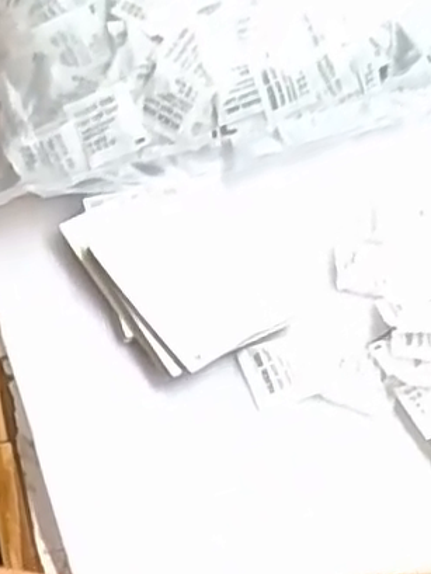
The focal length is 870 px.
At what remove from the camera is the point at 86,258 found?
528 millimetres

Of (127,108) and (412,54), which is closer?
(127,108)

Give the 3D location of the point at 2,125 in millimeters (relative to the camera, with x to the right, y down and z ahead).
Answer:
(-129, -98, 515)

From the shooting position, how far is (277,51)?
56.6cm

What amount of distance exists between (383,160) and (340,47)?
0.08 m

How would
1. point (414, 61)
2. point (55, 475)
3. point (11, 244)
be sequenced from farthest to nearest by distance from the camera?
1. point (414, 61)
2. point (11, 244)
3. point (55, 475)

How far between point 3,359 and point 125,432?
8.2 centimetres

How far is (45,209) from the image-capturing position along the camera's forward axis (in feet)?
1.76

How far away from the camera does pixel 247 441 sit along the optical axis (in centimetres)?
49.4

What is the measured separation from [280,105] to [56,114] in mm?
147

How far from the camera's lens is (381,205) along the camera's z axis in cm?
58.0

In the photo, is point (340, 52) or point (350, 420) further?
point (340, 52)

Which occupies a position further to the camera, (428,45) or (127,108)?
(428,45)

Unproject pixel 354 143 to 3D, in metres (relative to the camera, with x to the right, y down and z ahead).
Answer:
(0.092, -0.096, 0.591)

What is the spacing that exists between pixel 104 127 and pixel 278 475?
0.753ft

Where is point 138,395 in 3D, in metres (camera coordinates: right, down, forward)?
(-0.045, 0.062, 0.504)

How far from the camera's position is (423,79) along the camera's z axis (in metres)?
0.61

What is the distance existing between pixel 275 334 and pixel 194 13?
21.0 centimetres

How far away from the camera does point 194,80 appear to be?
54.8 centimetres

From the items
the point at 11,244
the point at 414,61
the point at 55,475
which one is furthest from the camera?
the point at 414,61

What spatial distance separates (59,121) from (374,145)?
0.21 metres

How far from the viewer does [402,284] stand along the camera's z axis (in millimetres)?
552

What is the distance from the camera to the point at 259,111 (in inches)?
22.45
